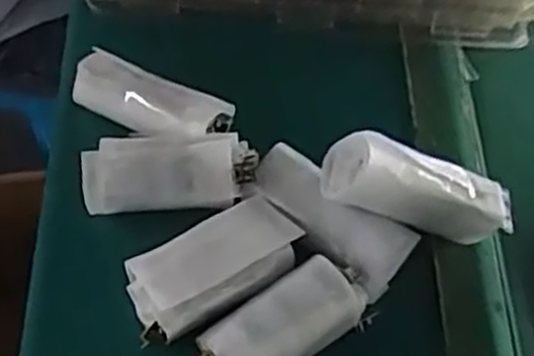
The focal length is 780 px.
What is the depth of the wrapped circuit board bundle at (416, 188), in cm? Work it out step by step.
Opposite edges: (324, 157), (512, 222)
Physical size ≈ 14.5 cm
Size in the image = √((512 − 324)² + (222 − 157)²) = 199 px
Distance from the camera = focal length × physical size ÷ size in the image = 780 × 14.5 ÷ 199 = 56.8 cm
